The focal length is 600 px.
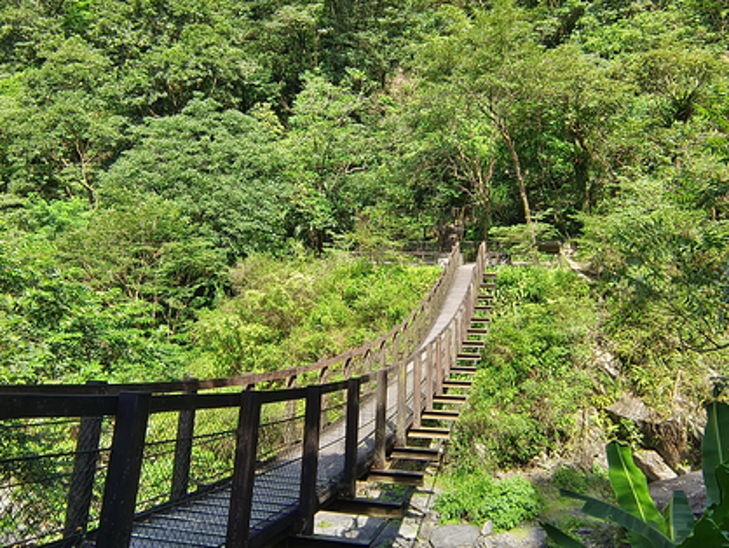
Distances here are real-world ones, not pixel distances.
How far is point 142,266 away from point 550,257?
9445 mm

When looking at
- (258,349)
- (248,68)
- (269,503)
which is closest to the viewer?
(269,503)

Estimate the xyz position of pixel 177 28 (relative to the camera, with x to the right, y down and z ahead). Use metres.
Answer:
(-6.61, -8.67, 20.01)

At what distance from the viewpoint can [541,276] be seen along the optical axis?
11.6 m

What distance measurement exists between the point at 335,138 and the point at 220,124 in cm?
338

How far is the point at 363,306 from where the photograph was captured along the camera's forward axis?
13.0 m

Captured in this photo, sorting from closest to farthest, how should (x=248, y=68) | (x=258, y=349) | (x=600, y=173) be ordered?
1. (x=258, y=349)
2. (x=600, y=173)
3. (x=248, y=68)

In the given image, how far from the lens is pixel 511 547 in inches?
294

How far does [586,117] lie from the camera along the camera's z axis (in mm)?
14218

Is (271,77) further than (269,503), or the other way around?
(271,77)

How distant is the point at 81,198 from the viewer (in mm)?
16367

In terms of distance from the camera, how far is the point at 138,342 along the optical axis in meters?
8.99

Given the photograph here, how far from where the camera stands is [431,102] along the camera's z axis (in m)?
14.9

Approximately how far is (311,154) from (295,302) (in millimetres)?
5814

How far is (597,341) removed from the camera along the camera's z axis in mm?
10214

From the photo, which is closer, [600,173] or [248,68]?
[600,173]

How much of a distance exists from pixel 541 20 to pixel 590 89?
5588 millimetres

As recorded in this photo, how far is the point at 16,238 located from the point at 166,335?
5.33m

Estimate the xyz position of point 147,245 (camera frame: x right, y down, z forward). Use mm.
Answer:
(-5104, -742, 13928)

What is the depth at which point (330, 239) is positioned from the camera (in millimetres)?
17294

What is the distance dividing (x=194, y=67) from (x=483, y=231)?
10498 millimetres

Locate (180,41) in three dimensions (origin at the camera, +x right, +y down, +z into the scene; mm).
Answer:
(-6230, -7911, 19256)

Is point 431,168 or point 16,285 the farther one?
point 431,168
